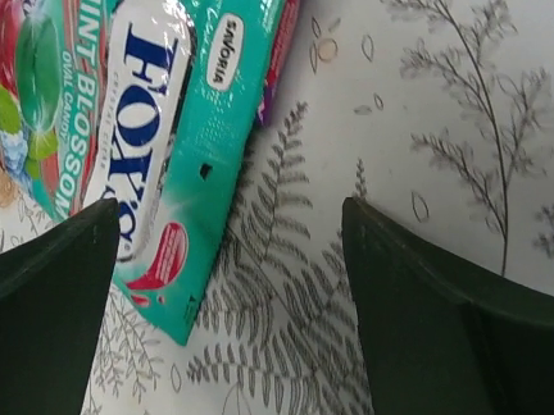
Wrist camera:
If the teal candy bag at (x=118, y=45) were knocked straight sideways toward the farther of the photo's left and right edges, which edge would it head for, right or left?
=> right
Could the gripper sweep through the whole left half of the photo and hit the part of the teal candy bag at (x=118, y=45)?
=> yes
